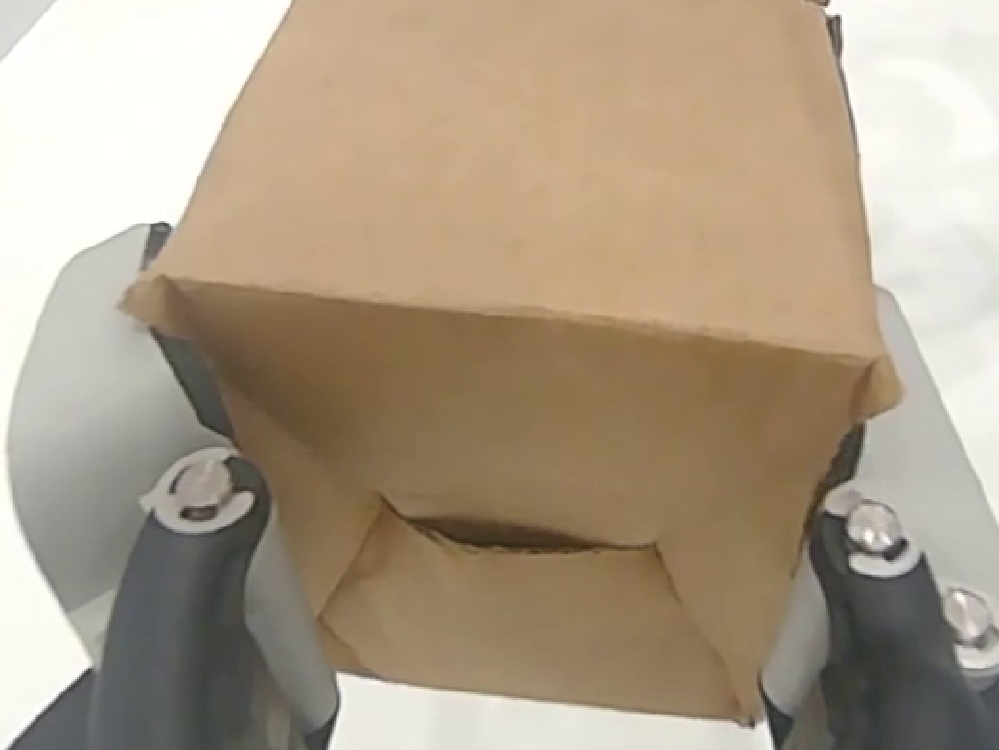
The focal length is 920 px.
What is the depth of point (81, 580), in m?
0.09
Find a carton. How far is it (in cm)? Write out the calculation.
Pixel: (537, 198)
Edges: (139, 276), (891, 357)
Size in pixels = sqrt((891 - 139)**2 + (357 - 276)**2) = 756 px
Physical size ~ 8.0 cm
Distance = focal length * physical size / size in pixels = 920 * 8.0 / 756 = 9.7 cm
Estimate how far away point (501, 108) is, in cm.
11.7
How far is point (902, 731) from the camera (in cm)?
7.4
